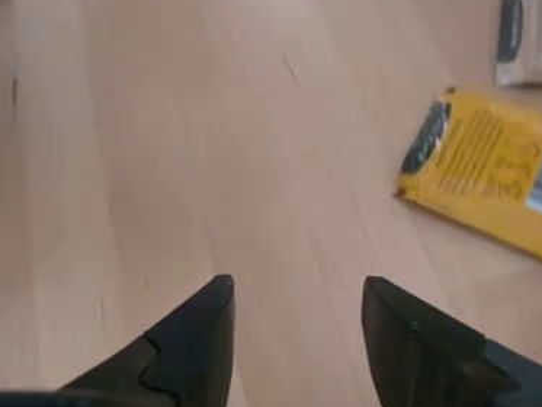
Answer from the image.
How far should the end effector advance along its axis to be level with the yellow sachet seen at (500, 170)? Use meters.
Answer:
0.108 m
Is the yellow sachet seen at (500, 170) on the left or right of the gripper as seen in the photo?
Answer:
Right
